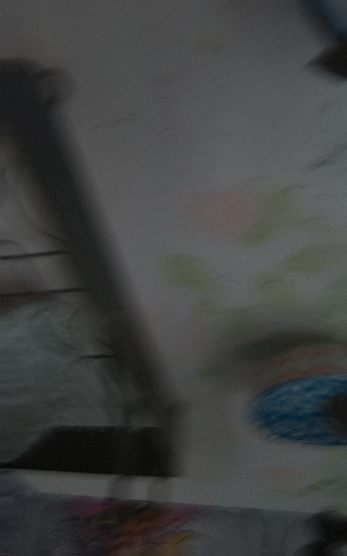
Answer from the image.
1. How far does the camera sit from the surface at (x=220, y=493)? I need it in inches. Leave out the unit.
24.1
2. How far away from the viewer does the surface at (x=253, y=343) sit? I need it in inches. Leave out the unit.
12.7
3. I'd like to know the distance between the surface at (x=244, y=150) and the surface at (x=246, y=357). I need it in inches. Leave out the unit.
8.4
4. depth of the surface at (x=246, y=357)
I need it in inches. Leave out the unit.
13.2
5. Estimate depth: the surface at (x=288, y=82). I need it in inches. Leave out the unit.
6.5
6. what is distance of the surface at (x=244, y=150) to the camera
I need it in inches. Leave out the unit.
7.6
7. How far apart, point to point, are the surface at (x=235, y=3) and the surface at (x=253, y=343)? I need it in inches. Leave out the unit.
10.6
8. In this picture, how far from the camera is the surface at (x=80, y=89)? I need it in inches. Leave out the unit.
6.8
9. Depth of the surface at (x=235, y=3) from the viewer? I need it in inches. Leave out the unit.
5.6
